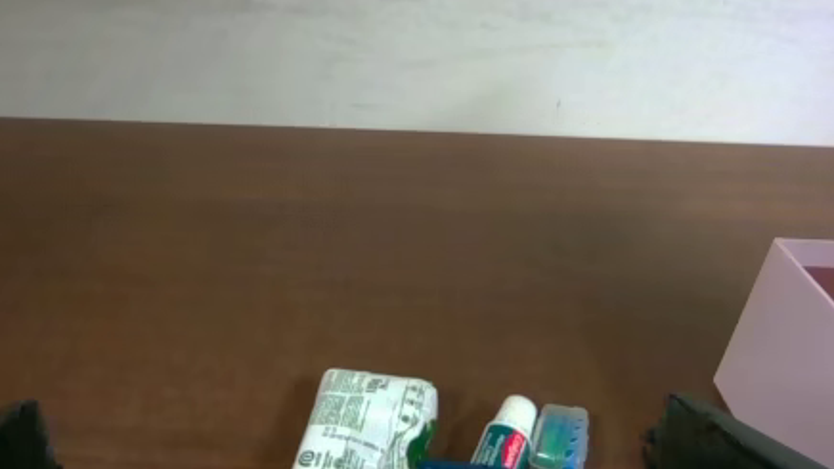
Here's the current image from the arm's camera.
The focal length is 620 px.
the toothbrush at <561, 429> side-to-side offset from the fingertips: right: 10 cm
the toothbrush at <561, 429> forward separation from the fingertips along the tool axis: 14 cm
